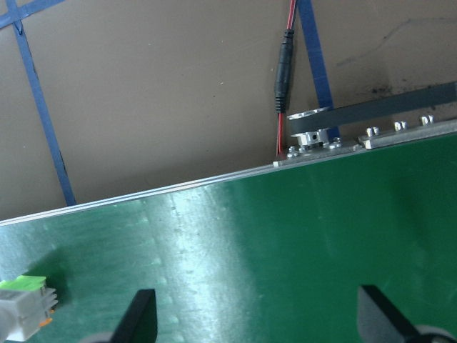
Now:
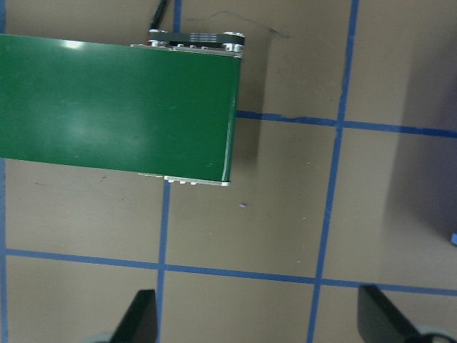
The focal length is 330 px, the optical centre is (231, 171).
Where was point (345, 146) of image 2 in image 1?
out of view
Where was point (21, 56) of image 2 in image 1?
[100, 234]
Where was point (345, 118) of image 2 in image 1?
out of view
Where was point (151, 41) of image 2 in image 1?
[298, 136]
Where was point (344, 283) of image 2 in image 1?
out of view
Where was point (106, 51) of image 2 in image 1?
[230, 189]
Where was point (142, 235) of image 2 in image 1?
out of view
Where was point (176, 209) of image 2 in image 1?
out of view
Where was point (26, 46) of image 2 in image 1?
[101, 217]
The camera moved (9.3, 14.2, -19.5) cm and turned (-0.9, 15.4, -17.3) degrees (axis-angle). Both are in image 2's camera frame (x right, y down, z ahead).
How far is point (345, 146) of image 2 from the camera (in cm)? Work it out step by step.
Same point in image 1: out of view, so can't triangulate
Estimated depth ≈ 47.5 cm
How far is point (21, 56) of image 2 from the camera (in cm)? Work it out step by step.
Same point in image 1: (100, 234)
Lens distortion: small
With the camera's turn undone = (100, 234) rotated by (0.9, -15.4, 17.3) degrees = (-32, 175)
Shift in y = 175 - 56 = 119 px
Pixels from centre = 175 - 171 = 4 px
Depth = (focal length · move down - pixels from centre · move ahead) / shift = (330 · 14.2 - 4 · (-19.5)) / 119 = (4686 - (-78)) / 119 = 4764 / 119 = 40.0 cm
